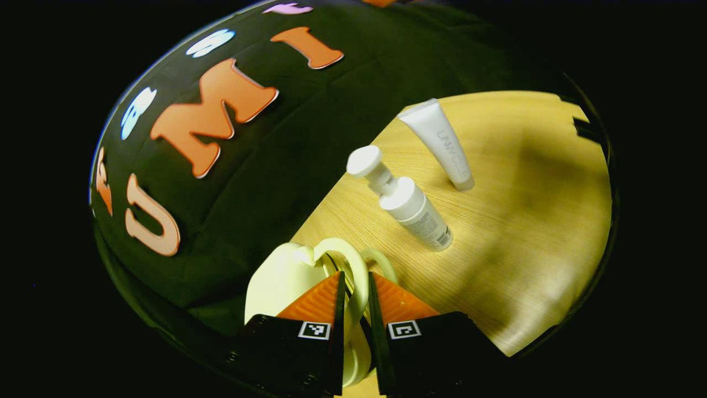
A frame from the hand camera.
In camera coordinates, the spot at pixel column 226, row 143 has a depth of 17.7 inches.
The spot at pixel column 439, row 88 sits 28.9 inches from the camera.
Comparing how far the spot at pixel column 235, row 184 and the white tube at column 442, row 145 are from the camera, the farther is the spot at pixel column 235, row 184.
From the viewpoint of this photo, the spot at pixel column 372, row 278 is 5.0 inches away.
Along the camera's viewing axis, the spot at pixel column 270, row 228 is 25.2 inches out.
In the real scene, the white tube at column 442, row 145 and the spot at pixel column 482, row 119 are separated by 12.4 inches, point to point.
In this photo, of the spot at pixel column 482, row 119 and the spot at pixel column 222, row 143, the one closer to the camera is the spot at pixel column 482, row 119.
